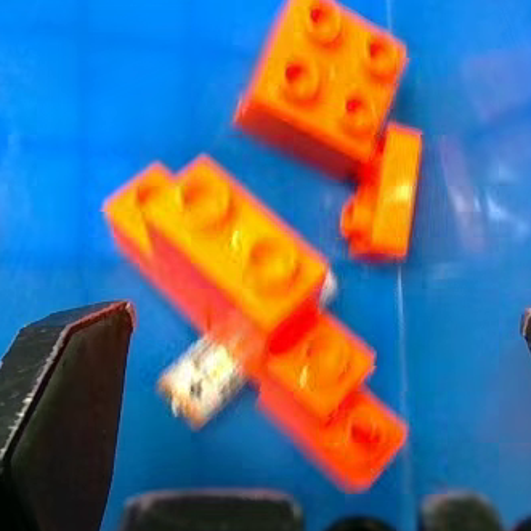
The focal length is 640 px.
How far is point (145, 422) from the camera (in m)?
0.142
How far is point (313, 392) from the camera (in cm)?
12.2
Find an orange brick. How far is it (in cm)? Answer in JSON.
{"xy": [320, 93], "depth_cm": 14.3}
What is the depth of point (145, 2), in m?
0.154
